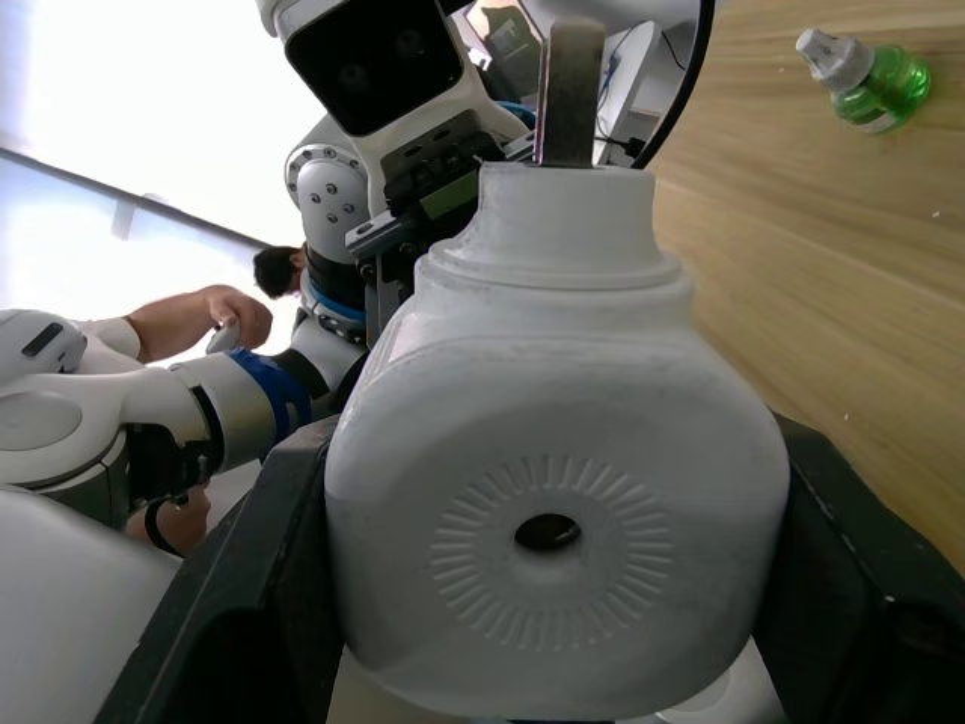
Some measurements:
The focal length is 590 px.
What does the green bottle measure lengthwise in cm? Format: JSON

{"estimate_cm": 6.4}

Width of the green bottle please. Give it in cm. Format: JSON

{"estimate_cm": 4.5}

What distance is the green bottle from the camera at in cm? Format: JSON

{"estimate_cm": 33.7}

